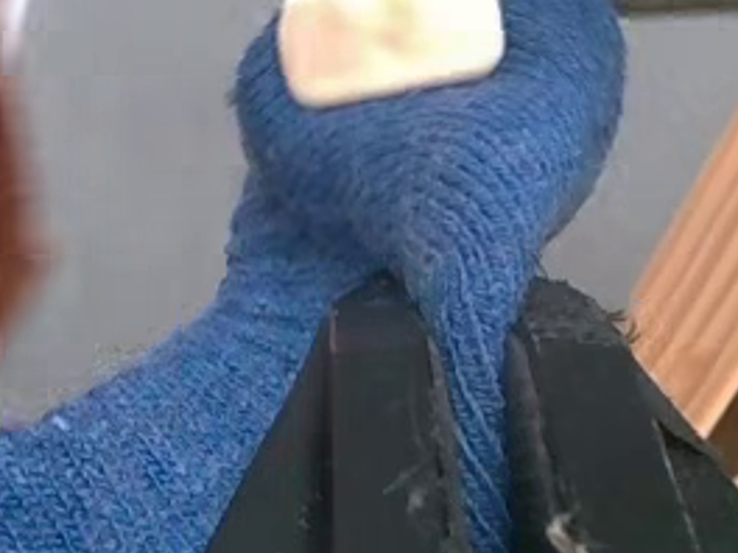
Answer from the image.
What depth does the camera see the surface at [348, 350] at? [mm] 81 millimetres
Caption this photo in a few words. Black gripper pinching a blue knitted sock
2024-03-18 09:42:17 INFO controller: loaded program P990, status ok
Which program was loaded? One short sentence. The program loaded was P990.
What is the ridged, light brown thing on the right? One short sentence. It looks like a piece of grooved wood.
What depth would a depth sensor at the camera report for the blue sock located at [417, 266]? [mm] 90 millimetres
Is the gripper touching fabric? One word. Yes
